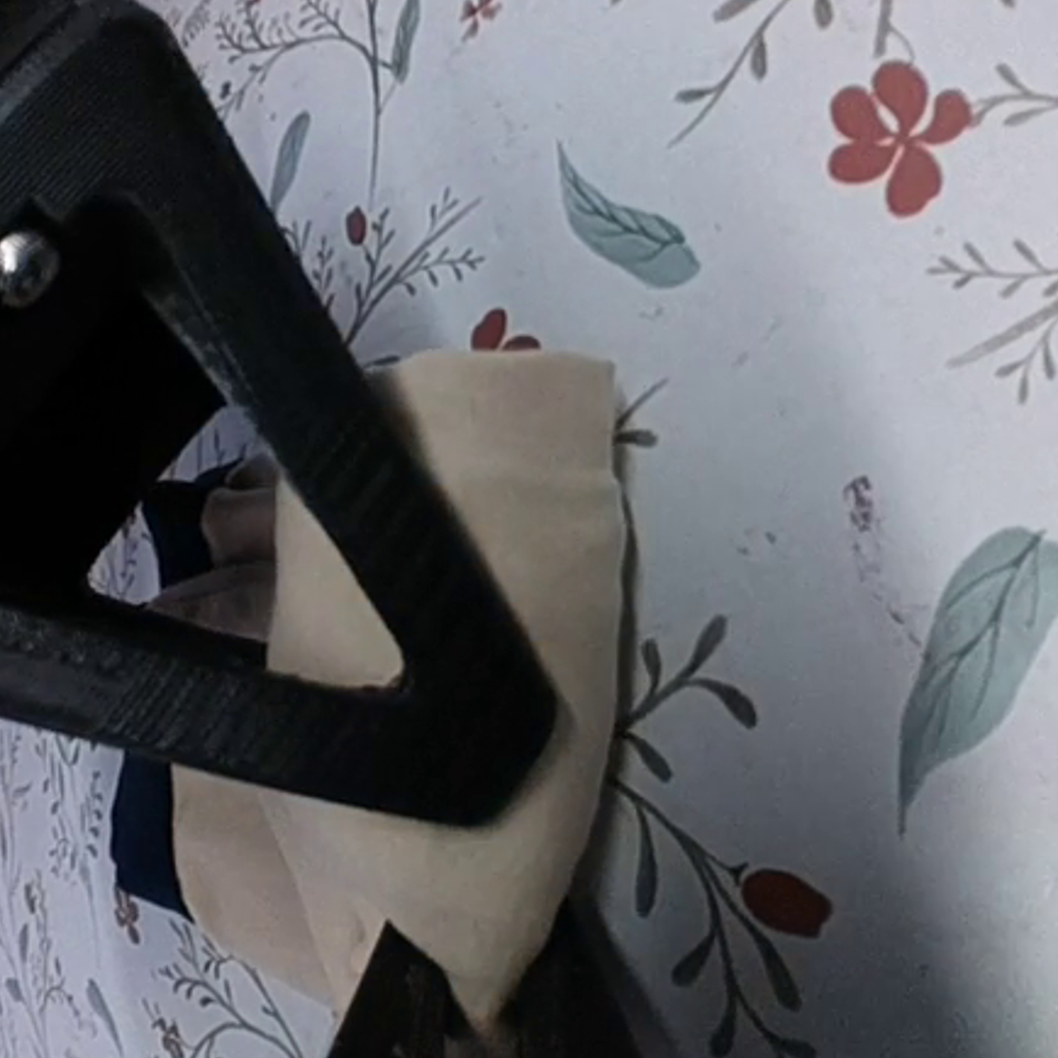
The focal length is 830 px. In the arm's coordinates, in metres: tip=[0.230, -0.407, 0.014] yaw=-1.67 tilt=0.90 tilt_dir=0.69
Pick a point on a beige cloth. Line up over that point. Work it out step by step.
Beige cloth: pixel (515, 500)
Spot straight below the gripper: (538, 911)
Error right in the picture ≈ 0.014 m (as if seen from straight overhead; perspective puts the point's pixel left of the landing spot)
Error up in the picture ≈ 0.051 m
Picture right, in the arm's axes = (cos(yaw), sin(yaw)) = (cos(-1.67), sin(-1.67)) = (-0.099, -0.995)
Picture up, in the arm's axes = (-sin(yaw), cos(yaw)) = (0.995, -0.099)
Move = error right × picture right + error up × picture up = 0.014 × (-0.099, -0.995) + 0.051 × (0.995, -0.099) = (0.049, -0.019) m
Target = tip + move = (0.230, -0.407) + (0.049, -0.019) = (0.279, -0.426) m
Length of the move = √(0.049² + (-0.019)²) = 0.053 m
Already lined up (within 0.02 m)? 0.053 ≥ 0.02, so no
